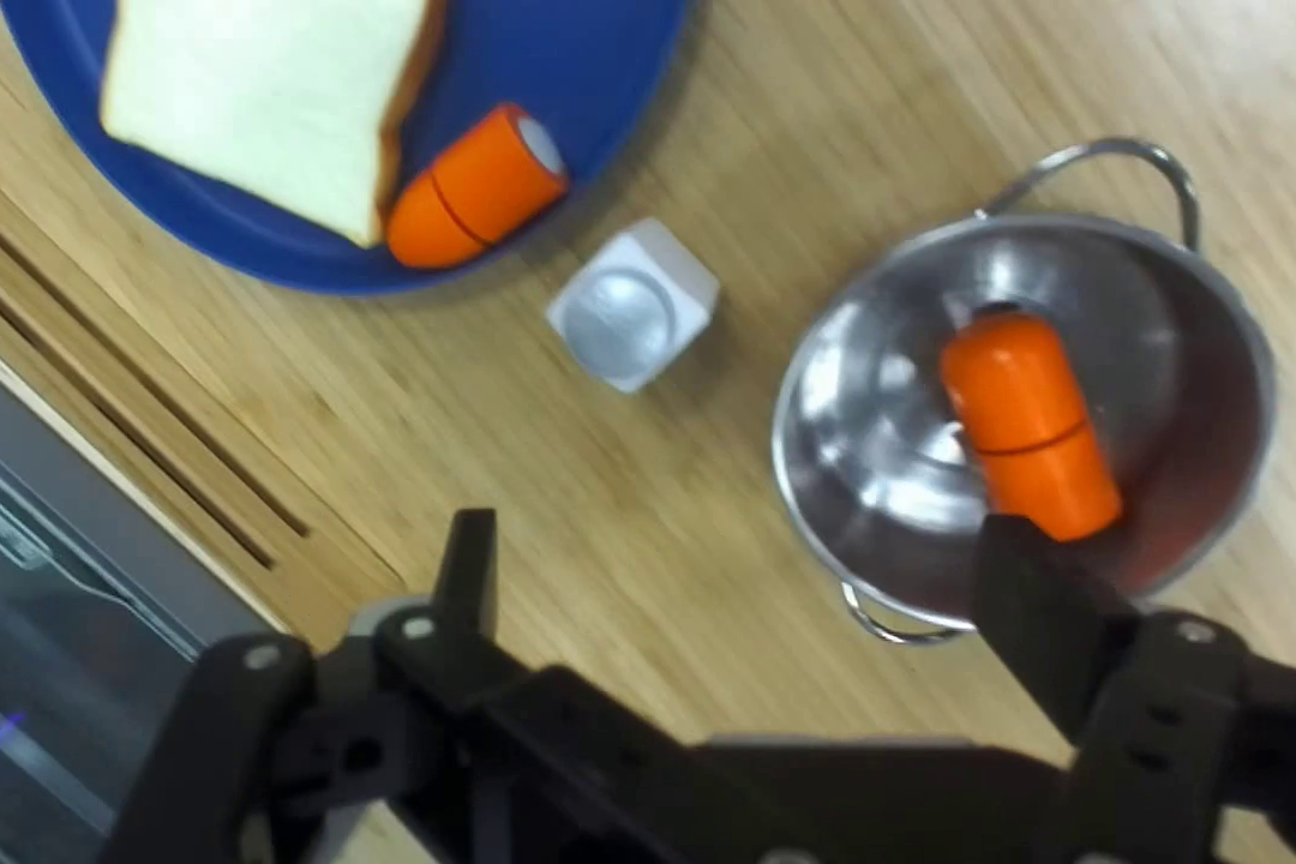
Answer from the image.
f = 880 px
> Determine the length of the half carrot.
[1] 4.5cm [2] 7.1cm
2
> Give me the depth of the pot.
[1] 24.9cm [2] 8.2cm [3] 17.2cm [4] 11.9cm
1
